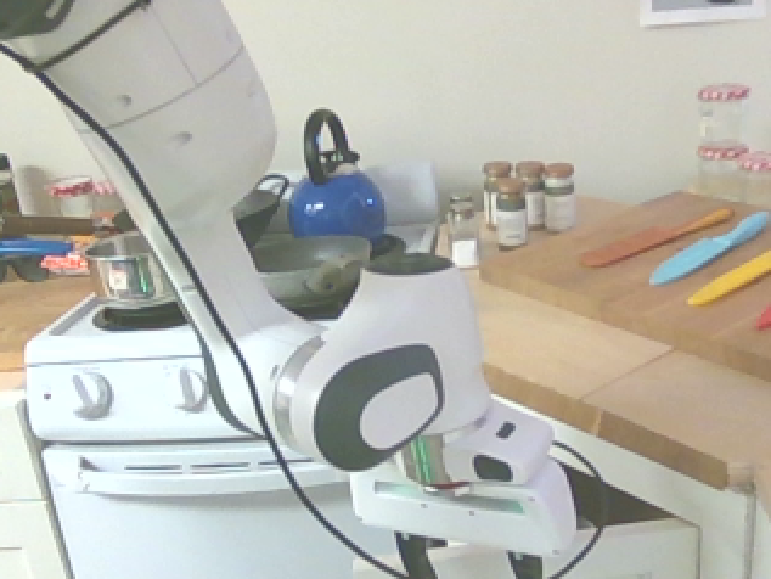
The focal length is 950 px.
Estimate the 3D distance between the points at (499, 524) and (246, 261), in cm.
29.4
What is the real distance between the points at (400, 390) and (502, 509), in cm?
16.8
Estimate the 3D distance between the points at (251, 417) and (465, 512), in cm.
20.0
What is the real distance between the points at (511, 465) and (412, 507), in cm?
13.0
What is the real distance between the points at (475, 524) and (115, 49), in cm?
47.2
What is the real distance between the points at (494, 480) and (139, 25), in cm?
42.5
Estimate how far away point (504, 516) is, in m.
0.775
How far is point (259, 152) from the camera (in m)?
0.560
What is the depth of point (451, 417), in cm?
73.5
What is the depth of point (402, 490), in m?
0.817
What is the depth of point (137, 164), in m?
0.534
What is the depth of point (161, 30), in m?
0.499
